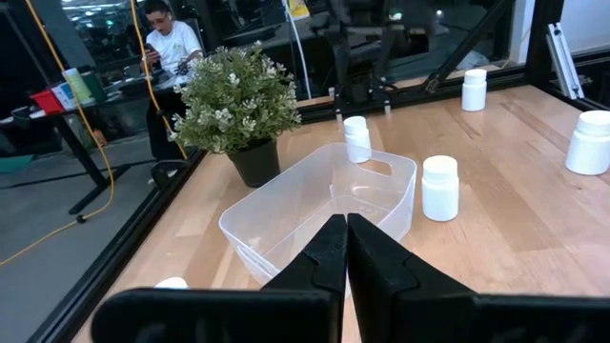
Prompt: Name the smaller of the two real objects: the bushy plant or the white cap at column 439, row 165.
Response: the white cap

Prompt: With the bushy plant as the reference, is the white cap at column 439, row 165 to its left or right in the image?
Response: right

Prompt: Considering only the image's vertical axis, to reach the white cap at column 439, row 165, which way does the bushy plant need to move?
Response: down

